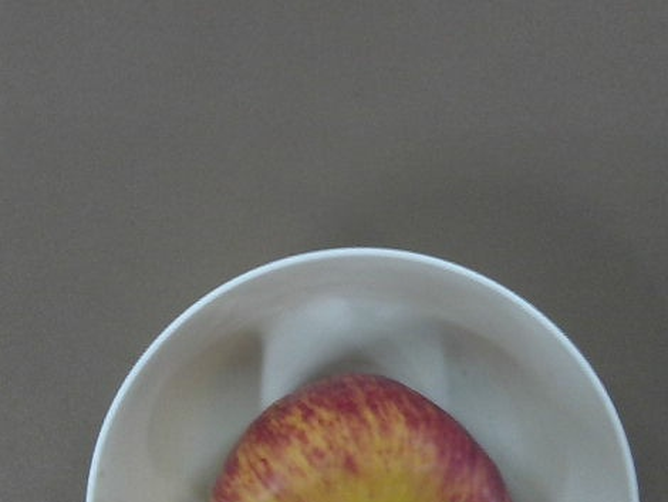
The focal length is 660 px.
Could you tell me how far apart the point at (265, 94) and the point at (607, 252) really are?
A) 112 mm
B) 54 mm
A) 112 mm
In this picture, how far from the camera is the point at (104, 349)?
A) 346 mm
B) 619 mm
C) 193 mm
C) 193 mm
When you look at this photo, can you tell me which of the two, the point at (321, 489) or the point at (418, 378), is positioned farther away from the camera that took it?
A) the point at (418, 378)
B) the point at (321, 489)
A) the point at (418, 378)
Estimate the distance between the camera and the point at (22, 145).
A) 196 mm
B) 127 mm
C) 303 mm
A) 196 mm
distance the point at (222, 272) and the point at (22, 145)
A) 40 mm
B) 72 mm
B) 72 mm
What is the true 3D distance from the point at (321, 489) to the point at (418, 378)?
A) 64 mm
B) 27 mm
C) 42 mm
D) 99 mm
A) 64 mm
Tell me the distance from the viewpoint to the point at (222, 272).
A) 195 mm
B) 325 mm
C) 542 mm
A) 195 mm
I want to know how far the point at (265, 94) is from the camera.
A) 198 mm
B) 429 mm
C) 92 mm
A) 198 mm
